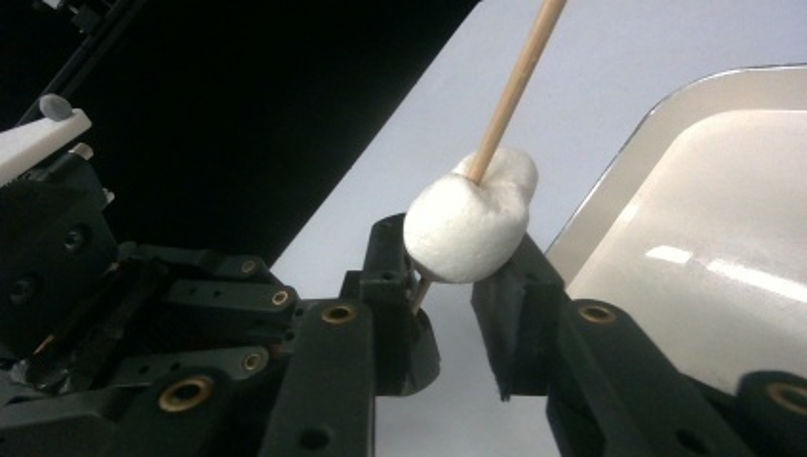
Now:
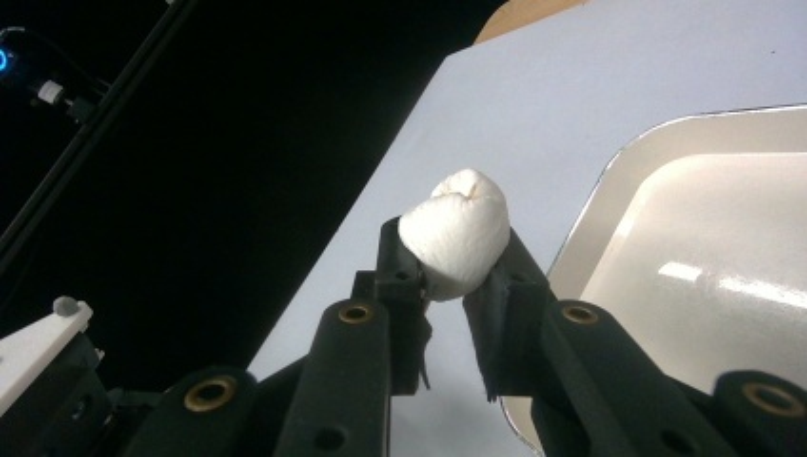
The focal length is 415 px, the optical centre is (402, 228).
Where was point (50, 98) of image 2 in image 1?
[53, 3]
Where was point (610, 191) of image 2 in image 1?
[648, 139]
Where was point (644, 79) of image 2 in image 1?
[694, 33]
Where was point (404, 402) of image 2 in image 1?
hidden
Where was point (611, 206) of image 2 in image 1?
[647, 154]
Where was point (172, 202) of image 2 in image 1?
[177, 129]
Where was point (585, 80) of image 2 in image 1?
[630, 32]
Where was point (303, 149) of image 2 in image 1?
[314, 88]
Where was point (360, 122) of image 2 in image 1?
[375, 67]
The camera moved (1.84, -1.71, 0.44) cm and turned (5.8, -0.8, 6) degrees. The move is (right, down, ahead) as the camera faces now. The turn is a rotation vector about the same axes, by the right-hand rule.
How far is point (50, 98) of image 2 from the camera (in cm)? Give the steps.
Same point in image 1: (53, 3)
Lens distortion: small
With the camera's turn undone = (53, 3) rotated by (-5.8, 0.8, -6) degrees = (59, 91)
Shift in x = 59 - 50 = 9 px, too small to triangulate
Depth ~ 82.5 cm
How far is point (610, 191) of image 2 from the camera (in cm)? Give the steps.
Same point in image 1: (648, 139)
Lens distortion: small
With the camera's turn undone = (648, 139) rotated by (-5.8, 0.8, -6) degrees = (643, 156)
Shift in y = 156 - 191 = -35 px
Pixels from centre = 156 - 228 = -72 px
Depth = (focal length * move down - pixels from centre * move ahead) / shift = (415 * (-1.71) - (-72) * 0.44) / (-35) = (-709.65 - (-31.68)) / (-35) = -677.97 / (-35) = 19.4 cm
